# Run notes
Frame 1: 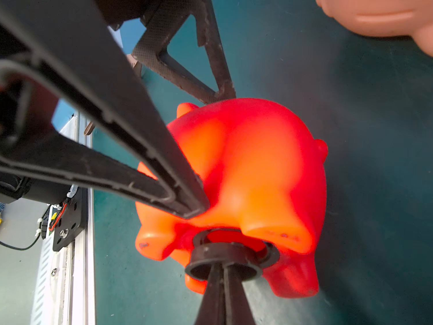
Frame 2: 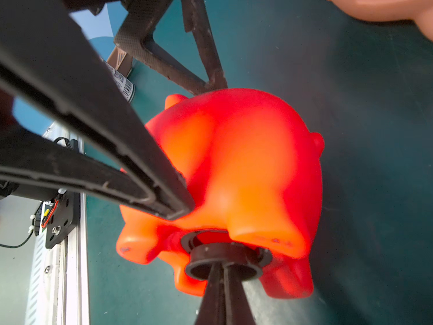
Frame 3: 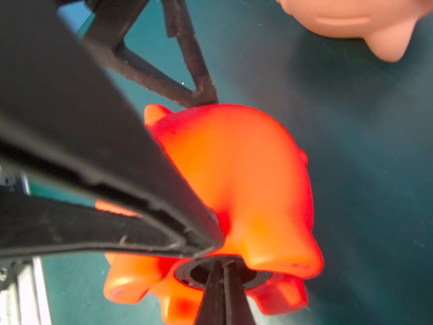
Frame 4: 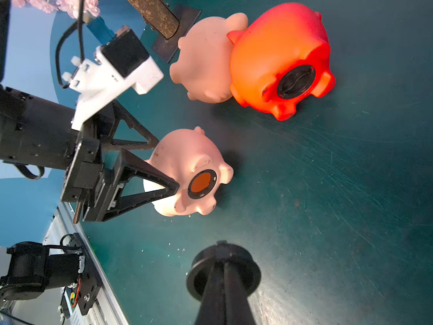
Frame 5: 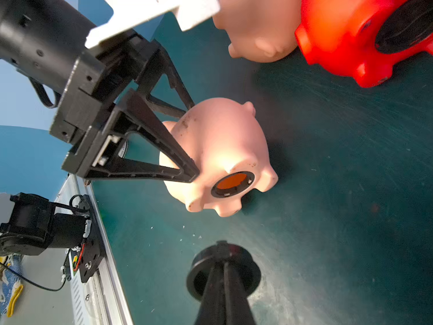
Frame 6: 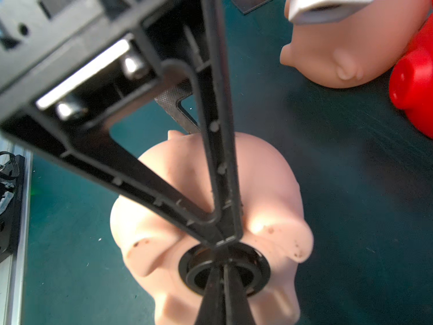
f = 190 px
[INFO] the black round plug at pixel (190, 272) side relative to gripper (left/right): Left
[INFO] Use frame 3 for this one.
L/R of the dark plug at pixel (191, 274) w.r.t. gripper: Left
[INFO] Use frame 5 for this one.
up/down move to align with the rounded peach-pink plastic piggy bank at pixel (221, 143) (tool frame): 1 inch up
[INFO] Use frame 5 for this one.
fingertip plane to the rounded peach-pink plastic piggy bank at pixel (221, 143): 4 inches
